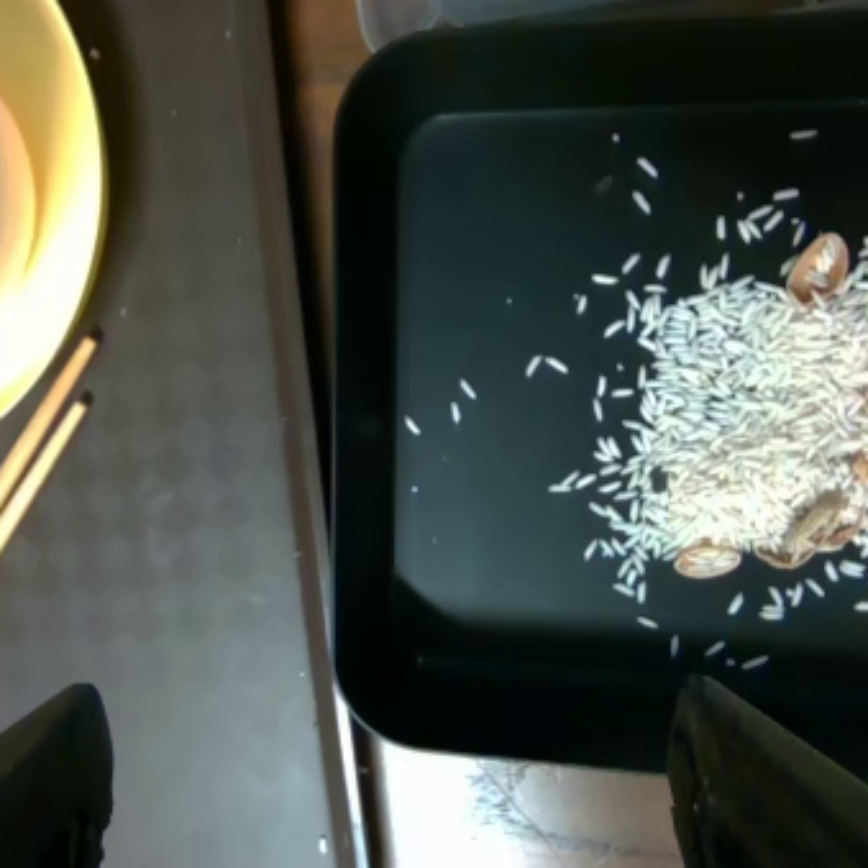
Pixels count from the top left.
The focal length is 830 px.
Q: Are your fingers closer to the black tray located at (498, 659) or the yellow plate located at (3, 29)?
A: black tray
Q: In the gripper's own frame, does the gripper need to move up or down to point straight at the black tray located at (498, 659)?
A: down
